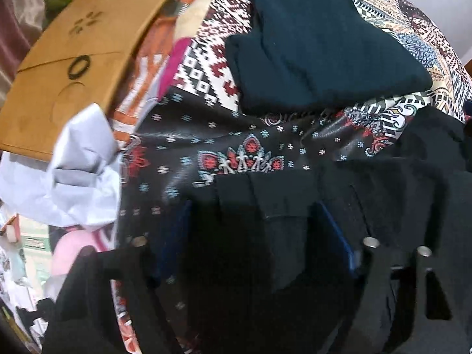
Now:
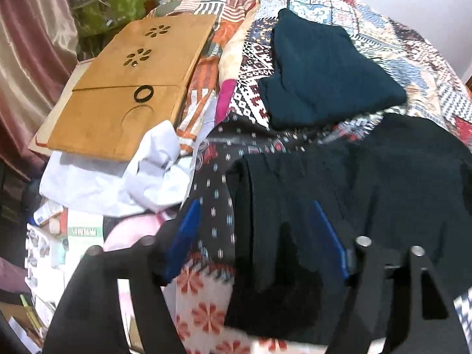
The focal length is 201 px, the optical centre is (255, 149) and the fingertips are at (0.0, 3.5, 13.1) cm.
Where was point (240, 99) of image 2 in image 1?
[194, 66]
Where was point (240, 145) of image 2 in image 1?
[188, 143]
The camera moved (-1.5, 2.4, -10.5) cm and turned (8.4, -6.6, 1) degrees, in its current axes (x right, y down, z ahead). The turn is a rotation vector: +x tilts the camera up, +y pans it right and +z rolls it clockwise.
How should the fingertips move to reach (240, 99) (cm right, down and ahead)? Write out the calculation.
Same point in image 1: (194, 66)
Lens distortion: too large to triangulate
Estimated depth ≈ 28.5 cm
Right of the camera ≈ -2.2 cm
Down from the camera ≈ -7.3 cm
From the fingertips = (right, down, depth) − fingertips = (-2.2, -7.3, 28.5) − (0.0, 3.5, 13.1) = (-2.2, -10.8, 15.4) cm
Between the fingers? no
